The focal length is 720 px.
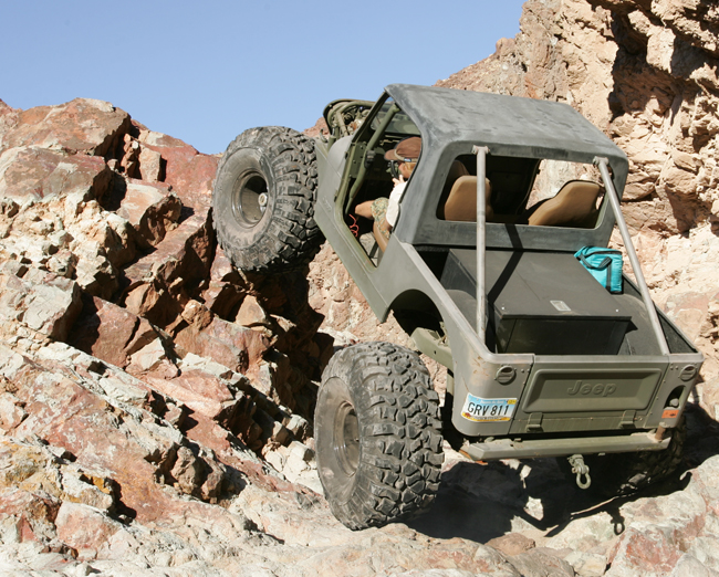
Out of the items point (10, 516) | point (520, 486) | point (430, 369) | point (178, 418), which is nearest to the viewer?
point (10, 516)

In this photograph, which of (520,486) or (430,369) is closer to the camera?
(520,486)

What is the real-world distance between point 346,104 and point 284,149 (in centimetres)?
73

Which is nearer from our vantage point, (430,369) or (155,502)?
(155,502)

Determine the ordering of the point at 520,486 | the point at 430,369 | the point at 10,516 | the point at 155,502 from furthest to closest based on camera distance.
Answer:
the point at 430,369
the point at 520,486
the point at 155,502
the point at 10,516

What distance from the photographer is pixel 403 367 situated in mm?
4109

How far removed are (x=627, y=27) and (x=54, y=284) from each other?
19.6ft

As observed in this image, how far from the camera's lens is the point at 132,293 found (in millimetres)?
5953

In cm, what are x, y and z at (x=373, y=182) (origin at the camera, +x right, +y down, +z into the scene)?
(11, -83, 567)

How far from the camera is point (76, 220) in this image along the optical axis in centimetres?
590

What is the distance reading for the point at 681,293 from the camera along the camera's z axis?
6.68 meters

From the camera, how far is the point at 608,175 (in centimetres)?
450

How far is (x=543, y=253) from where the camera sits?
15.2ft

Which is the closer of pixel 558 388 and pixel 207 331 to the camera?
pixel 558 388

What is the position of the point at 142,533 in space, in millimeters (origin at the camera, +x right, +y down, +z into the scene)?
(-1077, 1214, 3576)

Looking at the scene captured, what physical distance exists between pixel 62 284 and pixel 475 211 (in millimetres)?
2944

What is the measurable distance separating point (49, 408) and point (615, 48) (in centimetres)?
697

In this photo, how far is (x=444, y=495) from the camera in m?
5.97

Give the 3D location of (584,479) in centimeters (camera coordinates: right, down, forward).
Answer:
(143, 121, 458)

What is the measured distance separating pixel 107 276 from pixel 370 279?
2.24m

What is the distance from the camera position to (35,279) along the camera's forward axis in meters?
5.11

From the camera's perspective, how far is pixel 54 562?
3133mm

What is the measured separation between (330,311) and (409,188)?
13165mm
